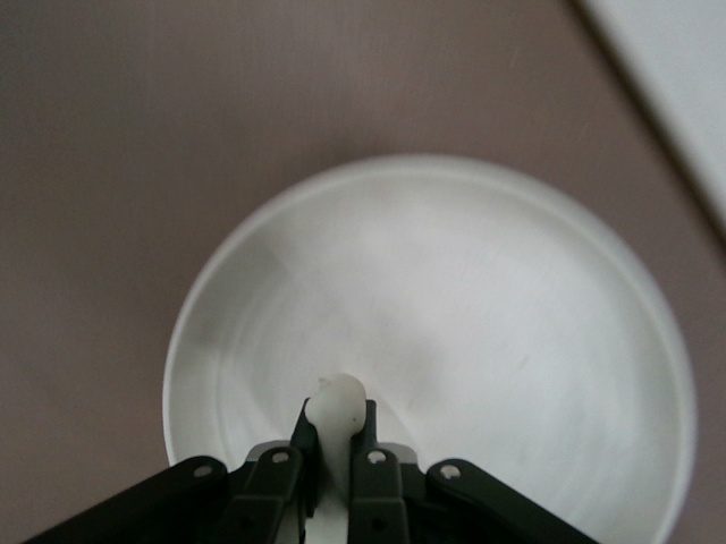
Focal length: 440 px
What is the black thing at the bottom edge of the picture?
Your gripper
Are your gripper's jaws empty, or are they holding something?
Holding something white
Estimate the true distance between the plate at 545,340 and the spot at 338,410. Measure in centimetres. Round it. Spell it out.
Nine centimetres.
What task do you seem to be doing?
You seem to be moving a white object held in the gripper over a round white dish, perhaps to put it down or wipe the dish.
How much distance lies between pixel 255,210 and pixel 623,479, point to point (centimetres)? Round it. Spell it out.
Nineteen centimetres.
